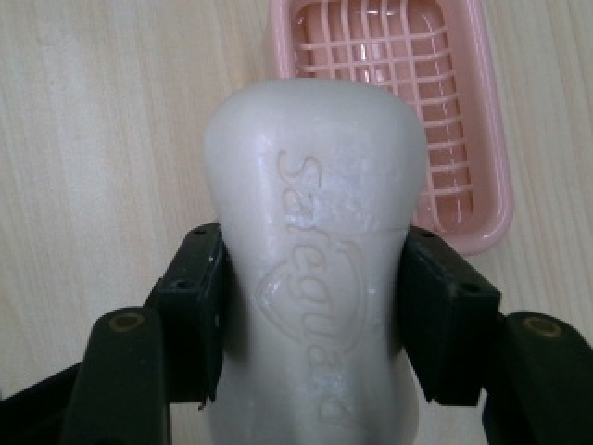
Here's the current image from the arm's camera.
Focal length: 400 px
Q: Determine the distance from the white embossed soap bar seen at (317, 232) to the point at (577, 52).
A: 204 mm
Q: Which of the pink slotted plastic soap dish seen at (469, 121) and the white embossed soap bar seen at (317, 232) is at the greater distance from the camera?
A: the pink slotted plastic soap dish
Q: How far into the scene is the point at (445, 321), counting from the camera?
A: 68 mm
